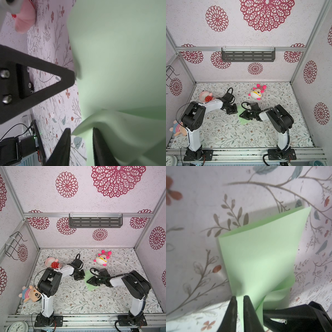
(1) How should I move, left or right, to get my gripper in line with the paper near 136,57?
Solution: Right.
